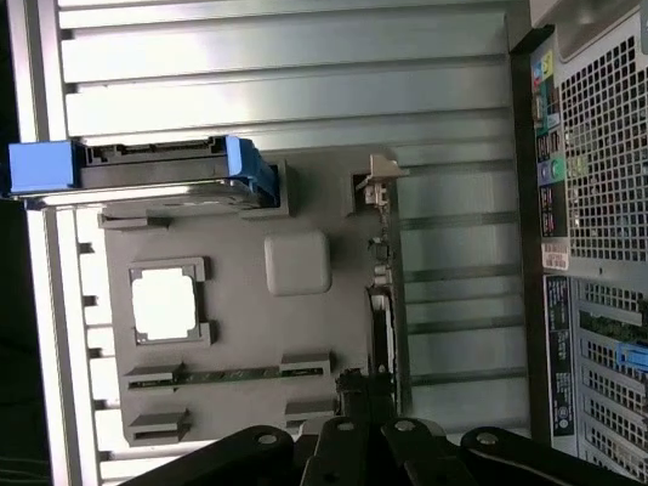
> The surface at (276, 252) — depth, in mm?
216mm.
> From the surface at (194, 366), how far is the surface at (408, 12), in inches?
12in.
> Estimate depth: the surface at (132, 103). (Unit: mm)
363mm.
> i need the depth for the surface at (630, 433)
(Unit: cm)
27cm.
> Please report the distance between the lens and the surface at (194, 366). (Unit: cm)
36cm.
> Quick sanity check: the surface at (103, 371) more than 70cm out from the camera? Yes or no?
No.
